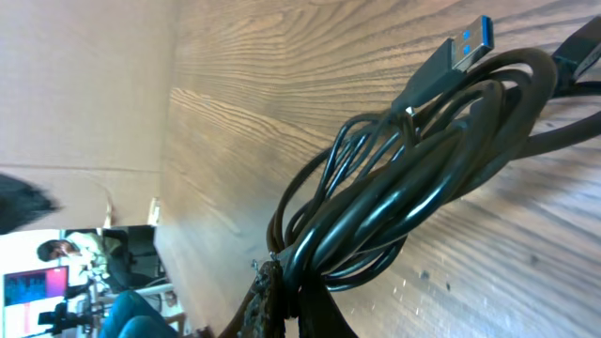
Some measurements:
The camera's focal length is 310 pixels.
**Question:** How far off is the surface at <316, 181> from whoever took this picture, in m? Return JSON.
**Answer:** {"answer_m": 0.299}

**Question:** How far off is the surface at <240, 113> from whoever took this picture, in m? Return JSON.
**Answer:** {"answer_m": 0.436}

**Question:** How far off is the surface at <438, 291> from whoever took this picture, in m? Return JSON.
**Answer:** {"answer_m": 0.199}

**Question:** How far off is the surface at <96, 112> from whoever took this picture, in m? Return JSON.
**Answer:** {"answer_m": 0.688}

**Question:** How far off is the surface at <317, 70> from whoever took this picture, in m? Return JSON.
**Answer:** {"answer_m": 0.304}

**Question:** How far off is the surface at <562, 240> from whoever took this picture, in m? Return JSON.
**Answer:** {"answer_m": 0.151}

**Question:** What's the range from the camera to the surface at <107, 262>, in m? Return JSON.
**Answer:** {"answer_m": 2.985}

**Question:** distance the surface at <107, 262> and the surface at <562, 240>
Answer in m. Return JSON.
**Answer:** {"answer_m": 3.590}

